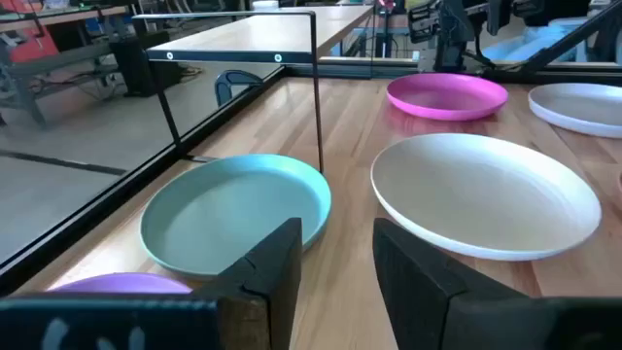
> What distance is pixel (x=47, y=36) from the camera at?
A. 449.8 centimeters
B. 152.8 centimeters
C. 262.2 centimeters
C. 262.2 centimeters
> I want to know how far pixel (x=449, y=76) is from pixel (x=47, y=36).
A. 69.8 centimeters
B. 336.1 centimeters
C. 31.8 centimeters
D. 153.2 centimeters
B. 336.1 centimeters
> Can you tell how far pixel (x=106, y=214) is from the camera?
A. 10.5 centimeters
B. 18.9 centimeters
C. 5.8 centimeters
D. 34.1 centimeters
D. 34.1 centimeters
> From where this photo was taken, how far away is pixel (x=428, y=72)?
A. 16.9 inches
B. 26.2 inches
B. 26.2 inches
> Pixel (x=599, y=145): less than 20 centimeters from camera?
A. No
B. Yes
A. No
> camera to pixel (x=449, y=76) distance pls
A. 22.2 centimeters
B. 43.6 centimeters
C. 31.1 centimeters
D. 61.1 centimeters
D. 61.1 centimeters
